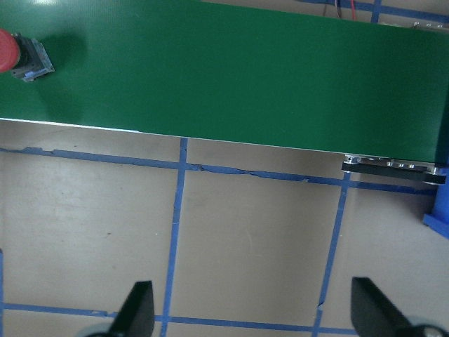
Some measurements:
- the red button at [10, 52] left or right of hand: left
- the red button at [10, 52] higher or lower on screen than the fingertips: higher
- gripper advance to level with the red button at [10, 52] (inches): 6.2
